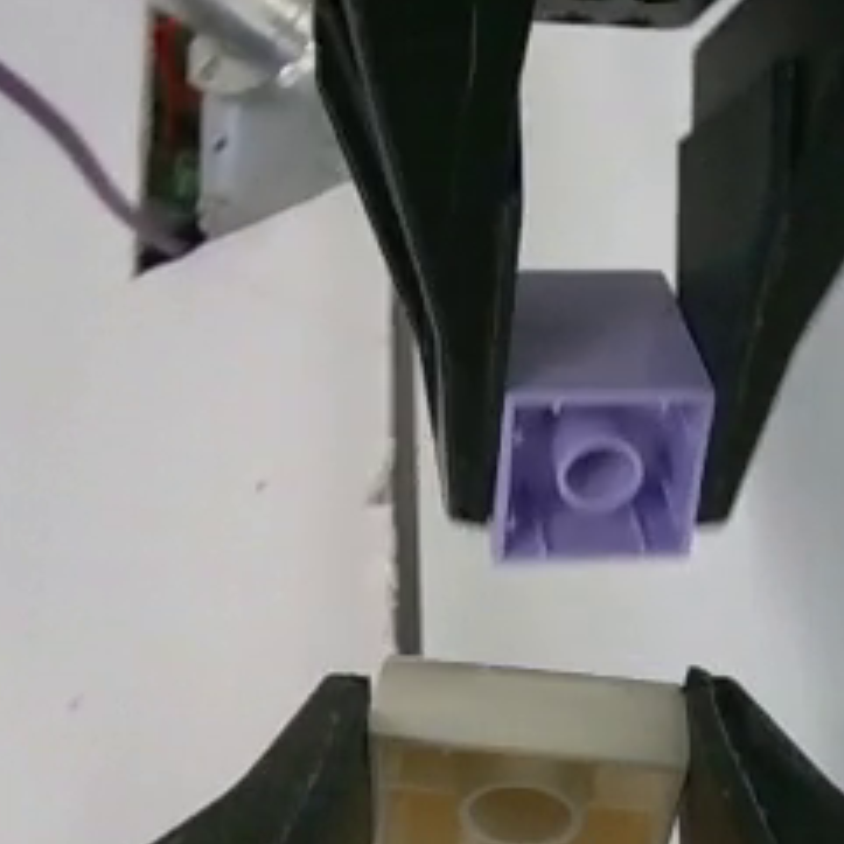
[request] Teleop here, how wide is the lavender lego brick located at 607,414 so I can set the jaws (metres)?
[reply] Roughly 0.031 metres.
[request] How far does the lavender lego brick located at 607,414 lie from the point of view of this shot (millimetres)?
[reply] Roughly 210 millimetres.
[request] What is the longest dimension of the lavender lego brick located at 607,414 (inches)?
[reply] Roughly 1.8 inches.
